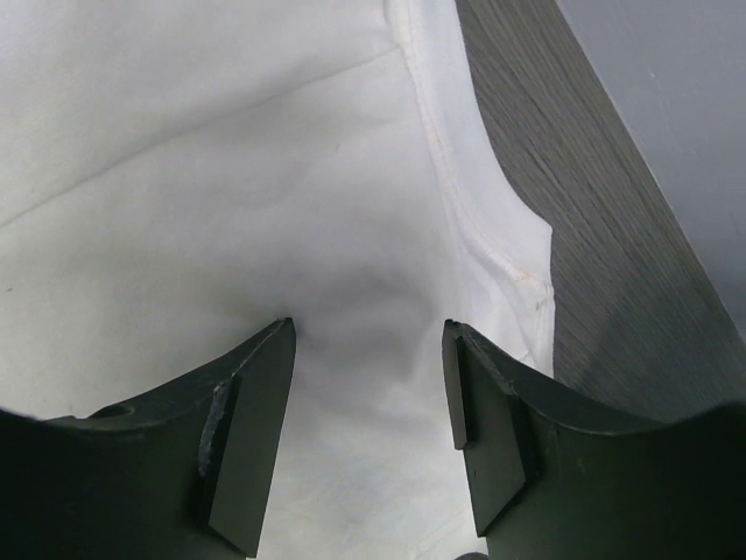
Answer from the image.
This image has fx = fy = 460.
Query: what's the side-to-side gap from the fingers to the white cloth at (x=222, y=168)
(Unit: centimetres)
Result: 4 centimetres to the left.
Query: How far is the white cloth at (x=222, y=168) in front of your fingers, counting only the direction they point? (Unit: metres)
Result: 0.03 metres.
